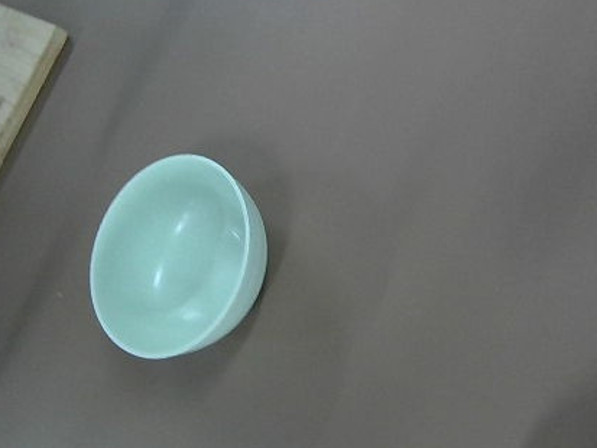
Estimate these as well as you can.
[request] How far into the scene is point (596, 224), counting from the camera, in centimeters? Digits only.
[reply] 36.2
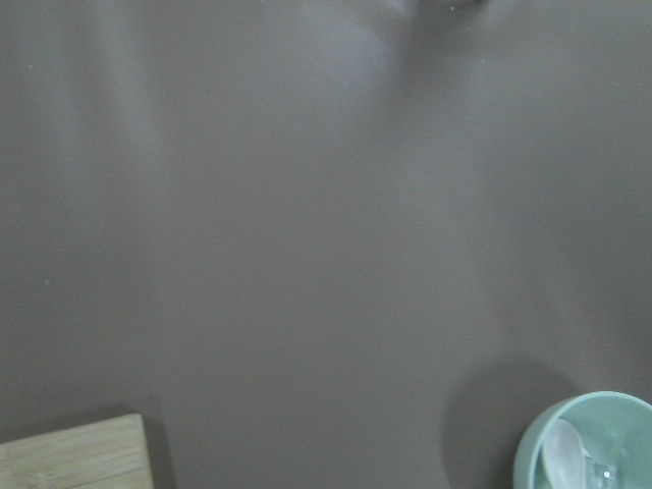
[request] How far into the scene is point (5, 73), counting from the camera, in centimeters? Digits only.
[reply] 37.0
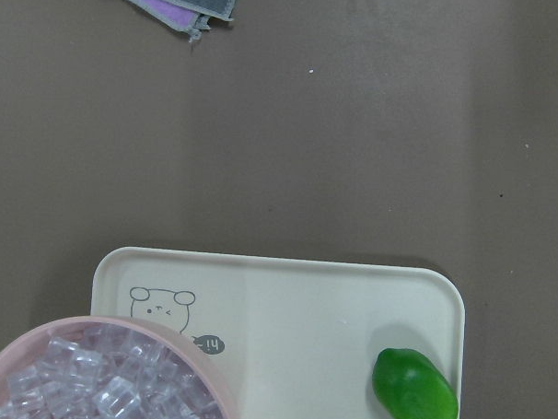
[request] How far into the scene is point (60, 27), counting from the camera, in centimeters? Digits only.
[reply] 39.6
